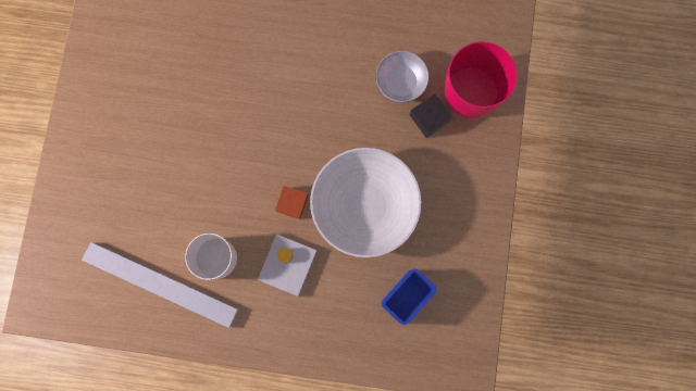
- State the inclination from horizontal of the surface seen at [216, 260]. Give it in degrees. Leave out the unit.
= 0
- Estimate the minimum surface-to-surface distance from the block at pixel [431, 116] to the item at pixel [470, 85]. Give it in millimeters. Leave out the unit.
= 11
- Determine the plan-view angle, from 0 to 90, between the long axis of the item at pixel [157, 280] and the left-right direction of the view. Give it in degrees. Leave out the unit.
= 24
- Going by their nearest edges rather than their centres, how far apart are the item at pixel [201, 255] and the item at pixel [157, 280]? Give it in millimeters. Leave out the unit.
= 24
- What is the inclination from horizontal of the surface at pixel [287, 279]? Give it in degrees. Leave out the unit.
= 0
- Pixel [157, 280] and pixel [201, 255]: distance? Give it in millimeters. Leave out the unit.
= 76
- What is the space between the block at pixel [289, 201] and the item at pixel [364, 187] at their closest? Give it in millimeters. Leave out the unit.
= 14
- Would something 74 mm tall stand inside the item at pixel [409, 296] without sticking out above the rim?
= No.
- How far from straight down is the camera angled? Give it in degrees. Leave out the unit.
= 9
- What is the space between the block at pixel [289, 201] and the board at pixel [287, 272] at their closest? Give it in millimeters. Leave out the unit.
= 34
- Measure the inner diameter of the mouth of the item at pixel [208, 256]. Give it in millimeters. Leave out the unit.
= 65
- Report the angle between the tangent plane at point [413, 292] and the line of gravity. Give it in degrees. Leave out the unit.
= 90
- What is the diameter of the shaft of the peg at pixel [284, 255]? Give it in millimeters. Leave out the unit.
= 23
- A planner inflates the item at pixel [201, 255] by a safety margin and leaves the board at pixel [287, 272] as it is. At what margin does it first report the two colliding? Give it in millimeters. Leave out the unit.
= 41
